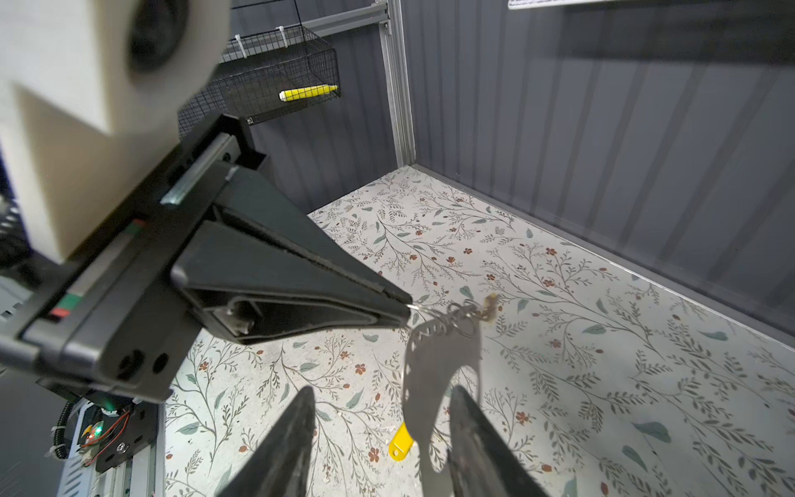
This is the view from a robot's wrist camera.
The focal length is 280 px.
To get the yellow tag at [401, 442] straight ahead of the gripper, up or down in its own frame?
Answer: Down
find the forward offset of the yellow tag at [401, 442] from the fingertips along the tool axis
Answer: 13.7 cm
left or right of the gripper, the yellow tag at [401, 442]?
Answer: Right
